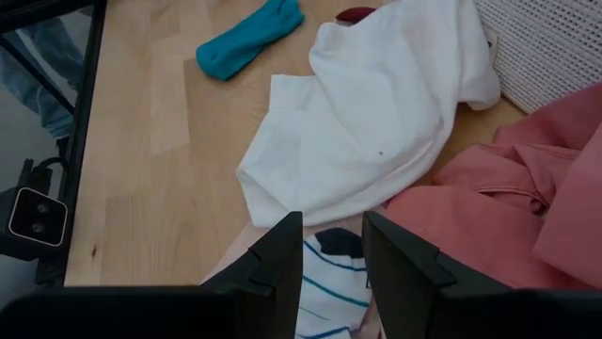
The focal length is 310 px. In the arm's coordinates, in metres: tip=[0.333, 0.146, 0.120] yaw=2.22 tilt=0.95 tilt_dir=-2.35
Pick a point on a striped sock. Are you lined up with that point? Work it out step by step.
Striped sock: pixel (335, 290)
Spot straight below the gripper: (351, 286)
Gap right in the picture ≈ -0.010 m
Gap up in the picture ≈ -0.002 m
Picture right, in the arm's axes = (cos(yaw), sin(yaw)) = (cos(2.22), sin(2.22)) = (-0.605, 0.797)
Picture up, in the arm's axes = (-sin(yaw), cos(yaw)) = (-0.797, -0.605)
Move = gap right × picture right + gap up × picture up = -0.010 × (-0.605, 0.797) + (-0.002) × (-0.797, -0.605) = (0.008, -0.007) m
New position = tip + move = (0.333, 0.146) + (0.008, -0.007) = (0.341, 0.139) m
Distance to move = √(0.008² + (-0.007)²) = 0.011 m
Lined up (within 0.02 m)? 0.011 < 0.02, so yes
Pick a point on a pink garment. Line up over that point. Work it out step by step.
Pink garment: pixel (519, 178)
Spot straight below the gripper: (351, 286)
Gap right in the picture ≈ 0.115 m
Gap up in the picture ≈ 0.060 m
Picture right, in the arm's axes = (cos(yaw), sin(yaw)) = (cos(2.22), sin(2.22)) = (-0.605, 0.797)
Picture up, in the arm's axes = (-sin(yaw), cos(yaw)) = (-0.797, -0.605)
Move = gap right × picture right + gap up × picture up = 0.115 × (-0.605, 0.797) + 0.060 × (-0.797, -0.605) = (-0.117, 0.055) m
New position = tip + move = (0.333, 0.146) + (-0.117, 0.055) = (0.216, 0.201) m
Distance to move = √((-0.117)² + 0.055²) = 0.129 m
Lined up already (within 0.02 m)? 0.129 ≥ 0.02, so no
